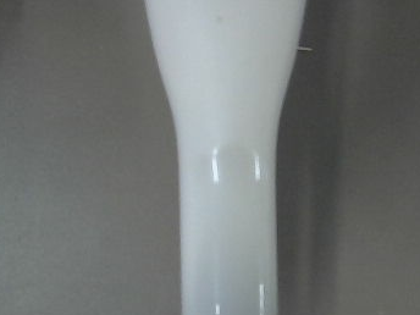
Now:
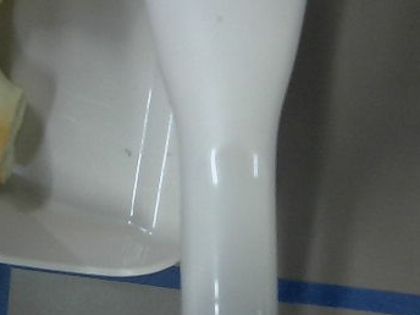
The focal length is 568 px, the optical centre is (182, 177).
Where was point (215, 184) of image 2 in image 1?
moved
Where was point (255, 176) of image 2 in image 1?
moved
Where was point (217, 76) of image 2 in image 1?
moved
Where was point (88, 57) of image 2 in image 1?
out of view
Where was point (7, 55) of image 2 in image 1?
out of view
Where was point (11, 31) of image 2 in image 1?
out of view
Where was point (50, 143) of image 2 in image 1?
out of view
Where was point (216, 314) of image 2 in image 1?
moved
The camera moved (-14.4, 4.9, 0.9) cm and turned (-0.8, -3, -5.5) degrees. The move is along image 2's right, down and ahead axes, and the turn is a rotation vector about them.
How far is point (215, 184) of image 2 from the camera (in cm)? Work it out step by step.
Match in image 1: it moved, so can't triangulate
Depth by eye ≈ 12.8 cm
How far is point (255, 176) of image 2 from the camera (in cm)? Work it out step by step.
Match in image 1: it moved, so can't triangulate
Depth by eye ≈ 12.8 cm
